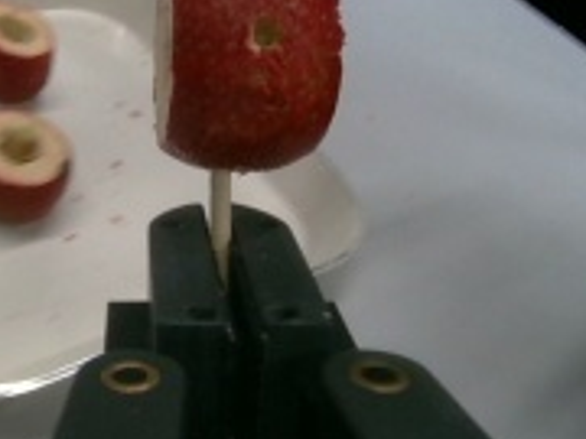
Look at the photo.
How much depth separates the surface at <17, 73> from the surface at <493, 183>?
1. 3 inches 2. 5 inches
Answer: 2.
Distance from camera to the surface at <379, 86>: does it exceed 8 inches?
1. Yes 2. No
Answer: 1.
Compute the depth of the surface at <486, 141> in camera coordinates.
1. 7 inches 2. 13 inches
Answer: 2.
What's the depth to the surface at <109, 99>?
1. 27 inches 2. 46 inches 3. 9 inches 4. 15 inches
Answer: 3.
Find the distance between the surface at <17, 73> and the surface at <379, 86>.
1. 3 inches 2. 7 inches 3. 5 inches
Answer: 2.
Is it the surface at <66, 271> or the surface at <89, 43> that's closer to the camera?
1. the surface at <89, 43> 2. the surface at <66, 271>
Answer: 2.
